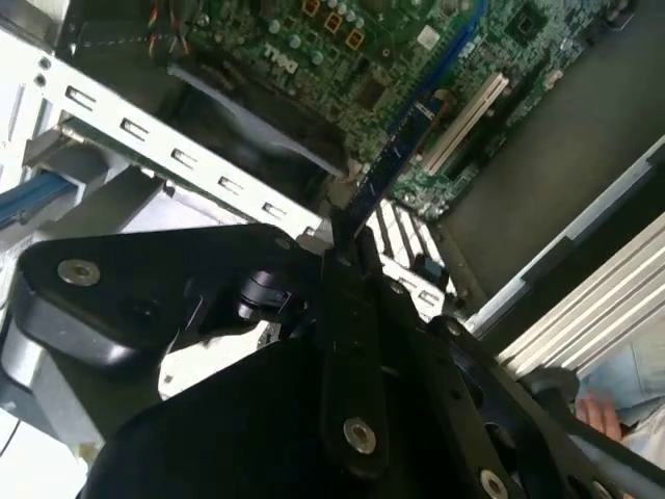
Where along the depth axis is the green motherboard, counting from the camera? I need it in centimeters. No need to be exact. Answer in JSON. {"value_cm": 30}
